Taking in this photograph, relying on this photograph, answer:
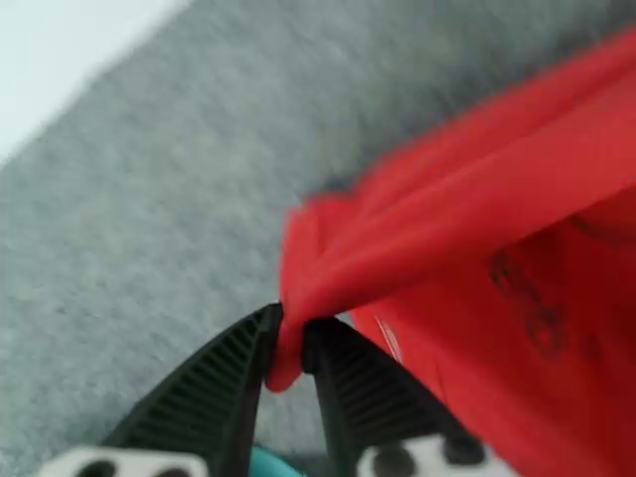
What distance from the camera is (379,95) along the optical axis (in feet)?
0.76

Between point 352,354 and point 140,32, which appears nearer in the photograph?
point 352,354

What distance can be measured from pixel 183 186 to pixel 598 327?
0.732 feet

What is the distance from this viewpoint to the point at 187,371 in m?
0.10

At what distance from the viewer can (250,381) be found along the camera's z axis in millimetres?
102

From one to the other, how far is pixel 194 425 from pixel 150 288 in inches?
7.92

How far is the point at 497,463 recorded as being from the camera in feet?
0.23

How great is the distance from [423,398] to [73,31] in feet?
1.13

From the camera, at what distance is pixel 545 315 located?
18.9 centimetres

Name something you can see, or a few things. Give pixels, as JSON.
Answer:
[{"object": "red shirt", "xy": [477, 229]}]

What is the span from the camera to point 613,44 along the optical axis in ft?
0.64

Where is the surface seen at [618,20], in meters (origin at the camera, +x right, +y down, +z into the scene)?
(0.134, -0.098, 0.198)

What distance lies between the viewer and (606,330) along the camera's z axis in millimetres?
182

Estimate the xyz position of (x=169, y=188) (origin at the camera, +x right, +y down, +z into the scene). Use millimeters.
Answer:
(-89, -31, 272)

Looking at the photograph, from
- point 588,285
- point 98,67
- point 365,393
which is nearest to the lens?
point 365,393

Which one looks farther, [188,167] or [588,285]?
[188,167]

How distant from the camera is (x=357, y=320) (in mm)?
212

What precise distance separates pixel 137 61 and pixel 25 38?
0.11 meters
